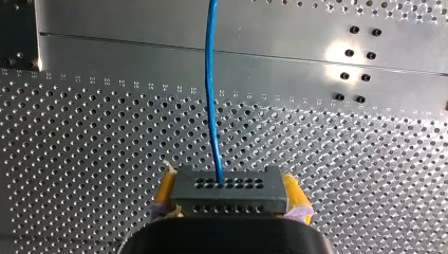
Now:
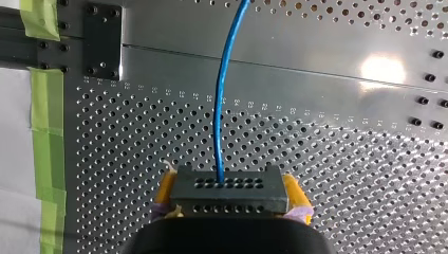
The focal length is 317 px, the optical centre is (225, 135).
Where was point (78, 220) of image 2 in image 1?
[13, 220]
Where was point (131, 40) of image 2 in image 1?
[49, 28]
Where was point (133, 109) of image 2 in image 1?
[58, 100]
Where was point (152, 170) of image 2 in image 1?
[85, 163]
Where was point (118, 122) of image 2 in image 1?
[44, 114]
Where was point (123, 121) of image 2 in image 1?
[48, 113]
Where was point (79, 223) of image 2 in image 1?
[15, 223]
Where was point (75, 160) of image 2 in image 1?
[3, 157]
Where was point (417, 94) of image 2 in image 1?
[342, 70]
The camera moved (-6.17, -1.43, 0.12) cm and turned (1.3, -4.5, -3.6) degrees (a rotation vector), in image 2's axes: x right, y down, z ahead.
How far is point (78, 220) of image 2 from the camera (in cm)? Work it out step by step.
Same point in image 1: (13, 220)
Lens distortion: small
With the camera's turn undone = (13, 220) rotated by (-1.3, 4.5, 3.6) degrees = (41, 211)
Disparity in x = 41 - 78 = -37 px
Pixels from centre = 41 - 225 = -184 px
Depth = (focal length * move right - pixels from centre * move ahead) / disparity = (317 * (-6.17) - (-184) * 0.12) / (-37) = (-1955.89 - (-22.08)) / (-37) = -1933.81 / (-37) = 52.3 cm
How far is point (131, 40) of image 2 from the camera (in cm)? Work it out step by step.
Same point in image 1: (49, 28)
Lens distortion: small
With the camera's turn undone = (49, 28) rotated by (-1.3, 4.5, 3.6) degrees = (88, 30)
Disparity in x = 88 - 131 = -43 px
Pixels from centre = 88 - 225 = -137 px
Depth = (focal length * move right - pixels from centre * move ahead) / disparity = (317 * (-6.17) - (-137) * 0.12) / (-43) = (-1955.89 - (-16.44)) / (-43) = -1939.45 / (-43) = 45.1 cm
